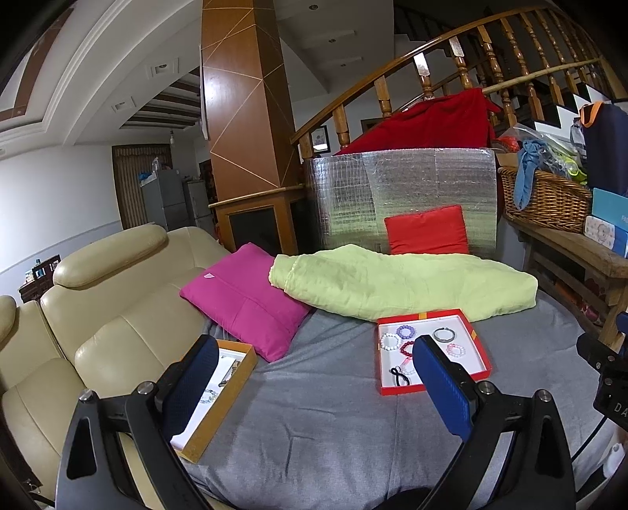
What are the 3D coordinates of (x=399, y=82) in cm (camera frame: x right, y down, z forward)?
(158.0, -343.3, 324.1)

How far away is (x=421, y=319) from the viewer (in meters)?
0.661

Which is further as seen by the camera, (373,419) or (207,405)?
(207,405)

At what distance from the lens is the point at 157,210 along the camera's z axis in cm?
365.8

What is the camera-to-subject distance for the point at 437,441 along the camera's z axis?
316mm

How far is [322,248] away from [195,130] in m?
5.038

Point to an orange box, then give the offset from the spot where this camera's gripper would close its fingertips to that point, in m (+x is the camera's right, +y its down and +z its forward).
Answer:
(220, 408), offset (-0.214, 0.286, 0.325)

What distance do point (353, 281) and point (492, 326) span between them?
47.3 centimetres

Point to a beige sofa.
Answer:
(98, 314)

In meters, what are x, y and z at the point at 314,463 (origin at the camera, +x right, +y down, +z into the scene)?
(0.002, 0.358, 0.338)

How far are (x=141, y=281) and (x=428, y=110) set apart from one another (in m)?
1.452

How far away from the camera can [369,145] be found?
1065 millimetres

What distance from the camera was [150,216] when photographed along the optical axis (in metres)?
3.761

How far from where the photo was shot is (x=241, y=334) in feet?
2.159

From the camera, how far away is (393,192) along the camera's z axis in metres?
1.125

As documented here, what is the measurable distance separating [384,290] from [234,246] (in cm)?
87.5

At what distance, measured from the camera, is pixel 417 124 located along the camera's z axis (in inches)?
37.29

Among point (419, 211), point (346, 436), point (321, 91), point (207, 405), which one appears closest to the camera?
point (346, 436)

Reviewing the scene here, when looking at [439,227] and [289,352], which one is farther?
[439,227]
